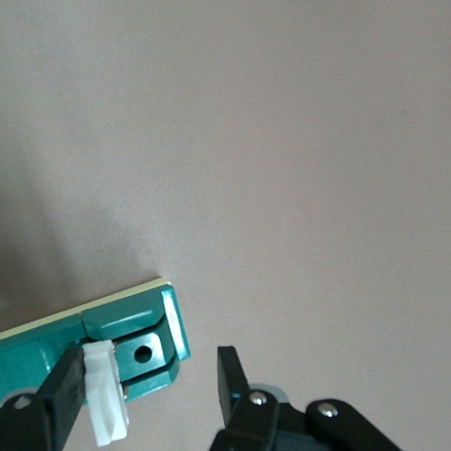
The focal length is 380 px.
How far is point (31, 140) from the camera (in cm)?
20.9
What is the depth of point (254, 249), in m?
0.25
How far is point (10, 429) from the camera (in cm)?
10.3
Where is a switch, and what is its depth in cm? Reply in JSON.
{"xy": [36, 360], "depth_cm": 18.2}
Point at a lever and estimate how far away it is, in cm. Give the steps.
Position in the image: (106, 400)
Edge pixels: (94, 343), (113, 442)
Size in the image = sqrt((113 - 94)**2 + (442 - 343)**2) = 101 px
Real size ~ 3.8 cm
Distance = focal length * real size / size in the image = 380 * 3.8 / 101 = 14.3 cm
